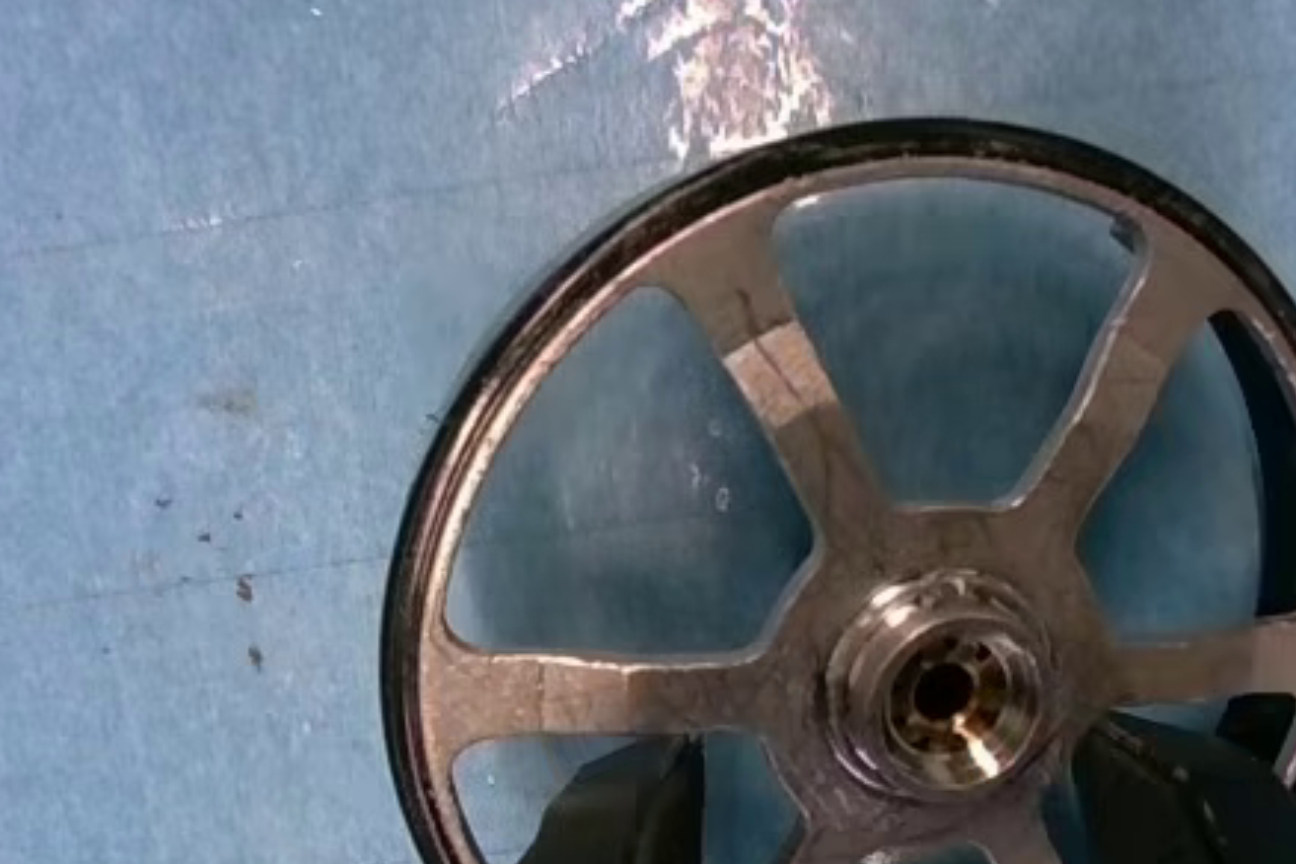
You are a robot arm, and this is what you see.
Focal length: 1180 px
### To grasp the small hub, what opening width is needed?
1.9 cm

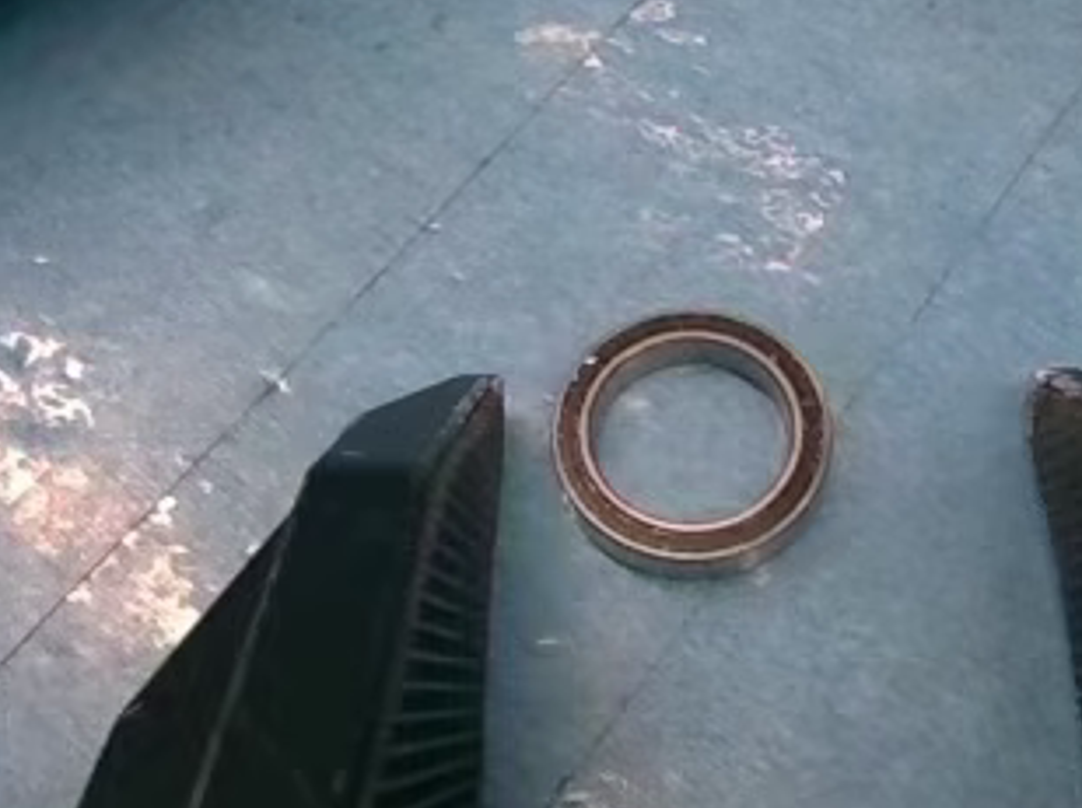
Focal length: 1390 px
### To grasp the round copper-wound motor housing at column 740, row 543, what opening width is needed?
2.1 cm

